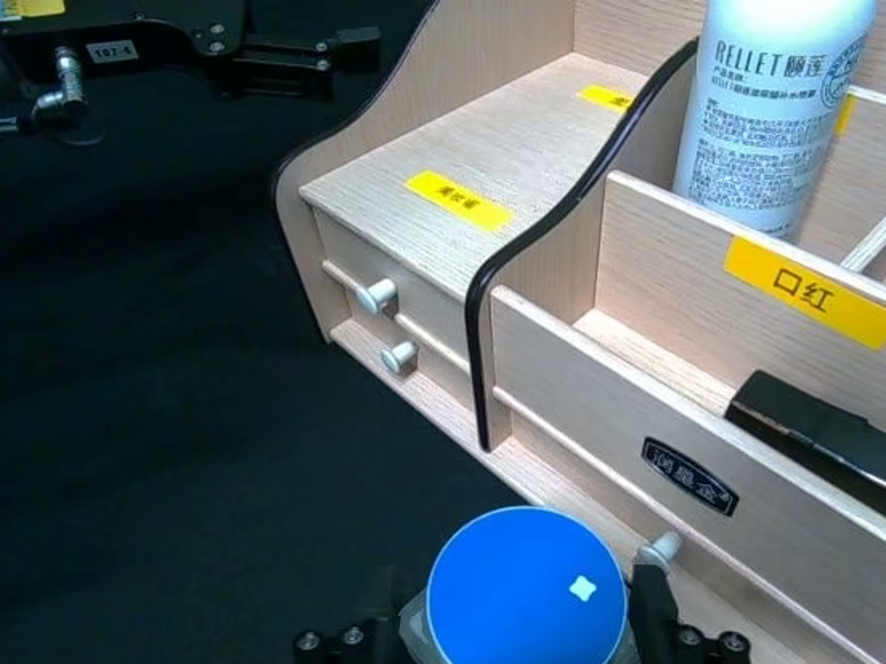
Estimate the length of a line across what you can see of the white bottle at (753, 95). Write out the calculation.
True size ≈ 4.3 cm
Endpoints: (694, 76), (836, 122)
Size in pixels = √((836 - 694)² + (122 - 76)²) = 149 px
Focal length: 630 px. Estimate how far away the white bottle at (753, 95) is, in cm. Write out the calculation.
Distance from the camera = focal length × true size / size in pixels = 630 × 4.3 / 149 = 18.2 cm
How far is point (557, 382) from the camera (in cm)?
19.9
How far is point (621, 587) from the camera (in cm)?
16.8
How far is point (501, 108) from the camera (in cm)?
29.2
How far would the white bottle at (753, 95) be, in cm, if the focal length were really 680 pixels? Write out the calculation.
Distance from the camera = focal length × true size / size in pixels = 680 × 4.3 / 149 = 19.6 cm
